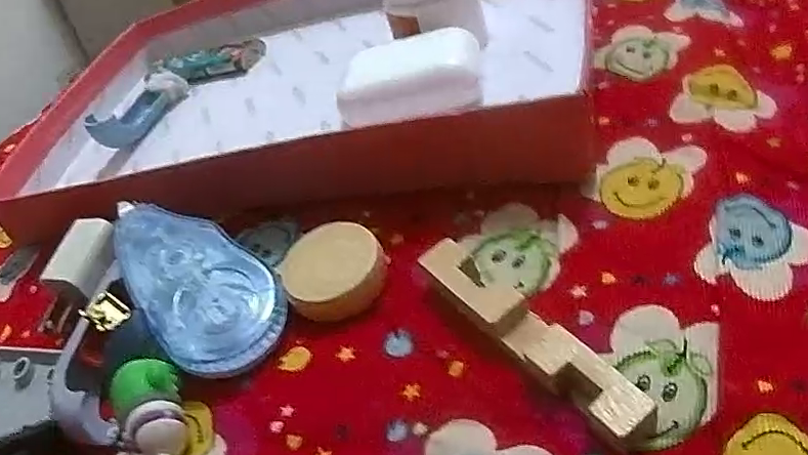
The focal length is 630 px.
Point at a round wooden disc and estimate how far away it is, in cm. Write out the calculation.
Location: (334, 269)
Edge pixels: (288, 295), (381, 248)
Size in the image = √((381 - 288)² + (295 - 248)²) = 104 px
Physical size ≈ 3.0 cm
Distance from the camera = focal length × physical size / size in the image = 630 × 3.0 / 104 = 18.2 cm
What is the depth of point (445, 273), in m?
0.166
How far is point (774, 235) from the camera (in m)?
0.157
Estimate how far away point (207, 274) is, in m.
0.180
